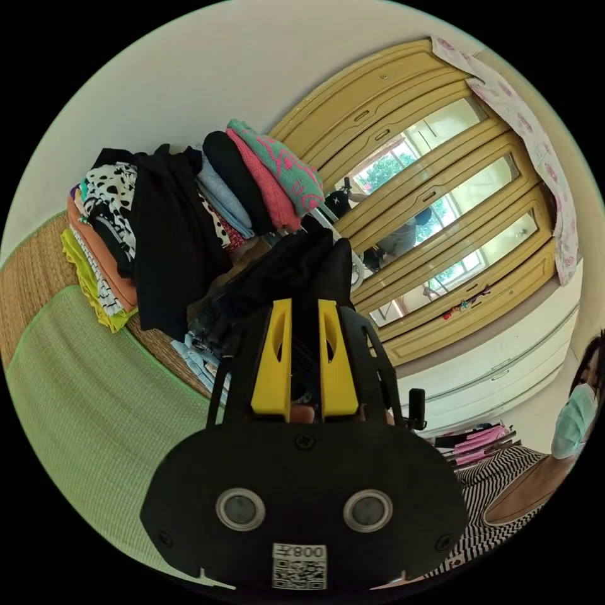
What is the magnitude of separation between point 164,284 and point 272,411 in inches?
11.19

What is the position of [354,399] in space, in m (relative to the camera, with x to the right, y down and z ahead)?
(0.020, 0.036, 0.065)

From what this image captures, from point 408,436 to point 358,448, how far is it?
19 millimetres

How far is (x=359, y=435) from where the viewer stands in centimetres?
4.8

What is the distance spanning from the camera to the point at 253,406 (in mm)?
62

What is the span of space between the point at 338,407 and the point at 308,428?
0.054 ft

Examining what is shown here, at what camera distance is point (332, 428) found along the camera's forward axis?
5.0 centimetres

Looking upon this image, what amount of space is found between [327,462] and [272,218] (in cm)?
55.3

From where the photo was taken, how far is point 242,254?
1.635ft

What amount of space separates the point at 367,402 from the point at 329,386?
0.017m

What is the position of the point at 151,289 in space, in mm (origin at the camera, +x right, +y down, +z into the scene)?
(-240, -30, 212)

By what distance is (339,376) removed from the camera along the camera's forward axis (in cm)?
7.3

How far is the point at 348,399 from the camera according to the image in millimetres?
65

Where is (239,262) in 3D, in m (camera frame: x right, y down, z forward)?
(-0.195, -0.136, 0.488)

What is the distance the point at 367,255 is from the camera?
106.8 centimetres

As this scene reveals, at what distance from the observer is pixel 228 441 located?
4.5cm

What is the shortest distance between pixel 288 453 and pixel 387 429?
0.112 feet

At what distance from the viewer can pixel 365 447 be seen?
0.044 meters
